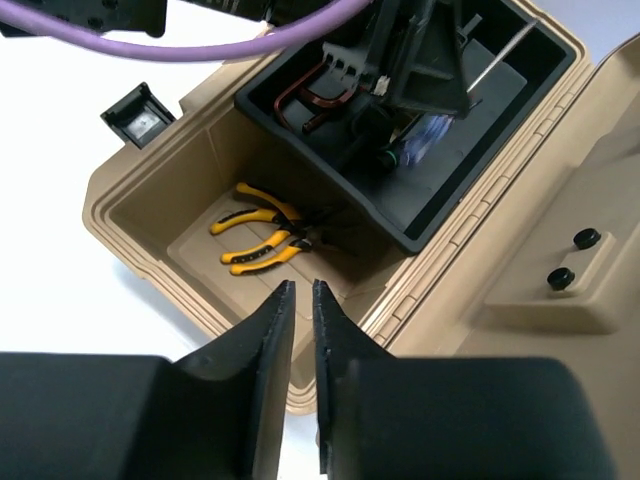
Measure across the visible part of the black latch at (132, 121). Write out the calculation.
Physical size ≈ 4.6 cm
Opposite edges: (118, 134), (157, 101)
Size in pixels = sqrt((157 - 118)^2 + (134 - 101)^2) = 51 px
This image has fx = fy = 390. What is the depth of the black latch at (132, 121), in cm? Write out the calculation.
Distance from the camera = focal length * physical size / size in pixels = 390 * 4.6 / 51 = 35.2 cm
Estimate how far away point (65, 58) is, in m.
0.495
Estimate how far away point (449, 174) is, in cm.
39.0
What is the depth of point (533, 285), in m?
0.225
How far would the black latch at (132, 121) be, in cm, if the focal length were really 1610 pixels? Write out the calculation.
Distance from the camera = focal length * physical size / size in pixels = 1610 * 4.6 / 51 = 145.2 cm
